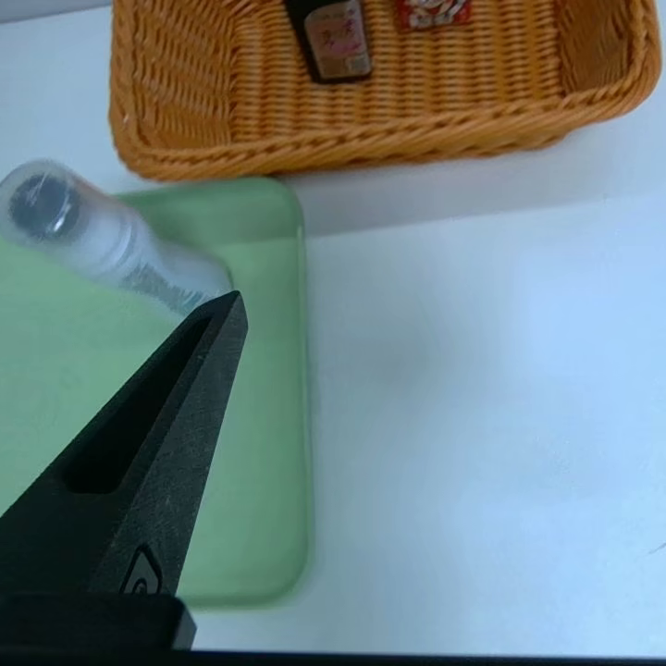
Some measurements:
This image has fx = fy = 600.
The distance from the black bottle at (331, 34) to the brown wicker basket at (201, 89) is 97 mm.
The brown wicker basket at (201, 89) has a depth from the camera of 391 mm.
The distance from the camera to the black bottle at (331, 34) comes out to 360 mm.
